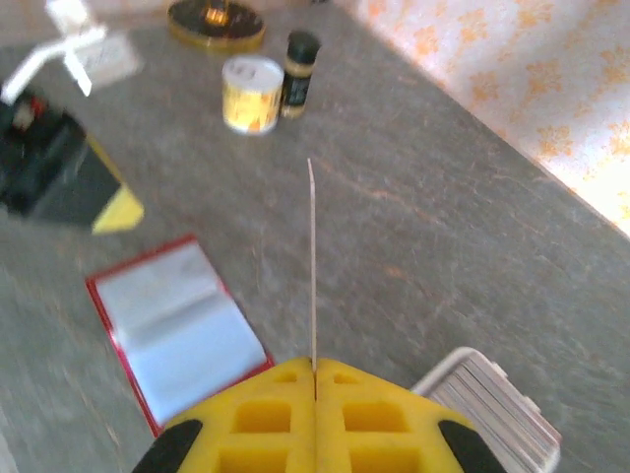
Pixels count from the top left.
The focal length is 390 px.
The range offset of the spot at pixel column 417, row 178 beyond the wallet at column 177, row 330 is 19.1 cm.
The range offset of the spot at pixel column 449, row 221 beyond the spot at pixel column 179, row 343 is 16.2 cm.
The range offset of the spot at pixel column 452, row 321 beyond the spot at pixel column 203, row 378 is 8.9 cm.
